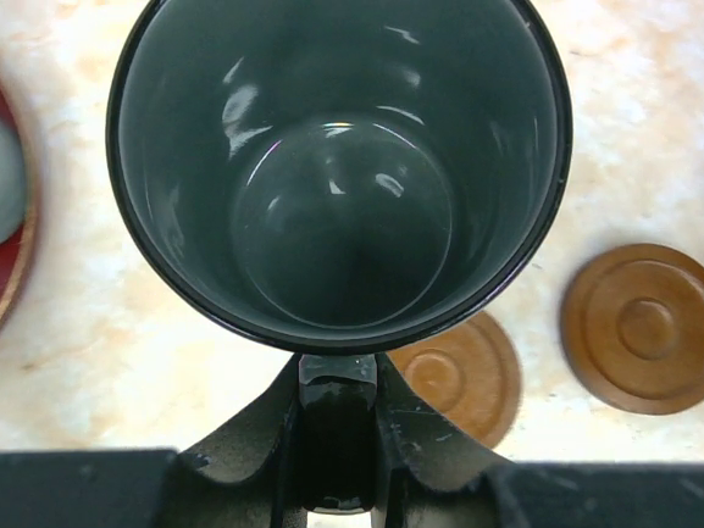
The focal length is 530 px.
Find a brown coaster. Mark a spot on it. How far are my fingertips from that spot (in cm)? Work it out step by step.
Where the fingertips would meet: at (340, 361), depth: about 14.9 cm
Brown coaster: at (646, 310), depth: about 33.8 cm
Ahead = object depth - fingertip depth = 33.8 - 14.9 = 18.9 cm
Right of the fingertips: about 19.7 cm
Down from the fingertips: about -0.8 cm
Straight-line distance = sqrt(ahead^2 + right^2 + down^2) = sqrt(18.9^2 + 19.7^2 + (-0.8)^2) = 27.3 cm
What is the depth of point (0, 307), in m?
0.32
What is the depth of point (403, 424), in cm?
9.1
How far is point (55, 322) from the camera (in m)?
0.34
